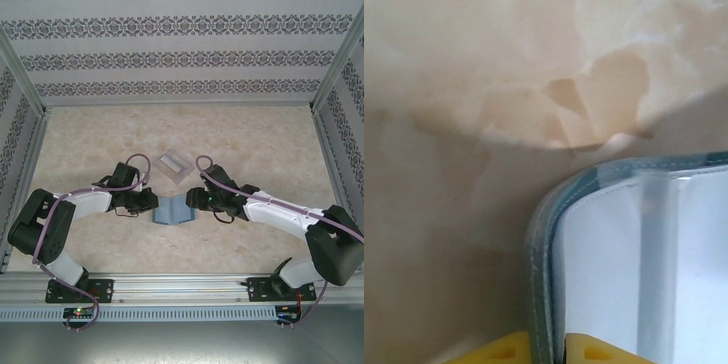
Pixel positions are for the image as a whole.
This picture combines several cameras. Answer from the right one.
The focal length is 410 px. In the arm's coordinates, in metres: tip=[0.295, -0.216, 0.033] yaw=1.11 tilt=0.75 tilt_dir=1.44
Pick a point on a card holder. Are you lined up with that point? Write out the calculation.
Card holder: at (710, 264)
Where the gripper would land if lowered vertically: (502, 320)
Error right in the image ≈ 0.065 m
Error up in the image ≈ 0.007 m
Image right, in the arm's axes = (cos(yaw), sin(yaw)) = (cos(1.11), sin(1.11)) = (0.445, 0.896)
Image up, in the arm's axes = (-sin(yaw), cos(yaw)) = (-0.896, 0.445)
Move = error right · image right + error up · image up = 0.065 · (0.445, 0.896) + 0.007 · (-0.896, 0.445) = (0.023, 0.061) m
New position = tip + move = (0.295, -0.216) + (0.023, 0.061) = (0.318, -0.155) m
Distance to move = √(0.023² + 0.061²) = 0.065 m
Lined up (within 0.02 m)? 0.065 ≥ 0.02, so no
